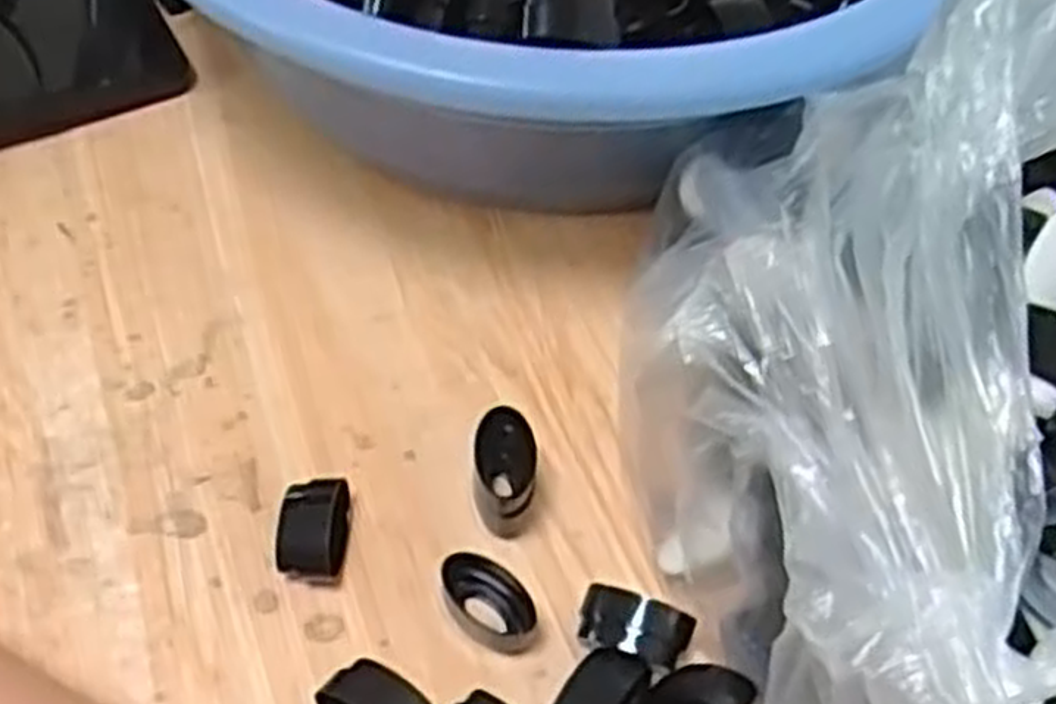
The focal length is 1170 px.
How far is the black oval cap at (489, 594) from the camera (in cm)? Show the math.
Opposite edges: (441, 568), (537, 620)
Real span: about 3.4 cm
Span in pixels = sqrt((537 - 441)^2 + (620 - 568)^2) = 109 px
Depth = focal length * real span / span in pixels = 1170 * 3.4 / 109 = 36.5 cm
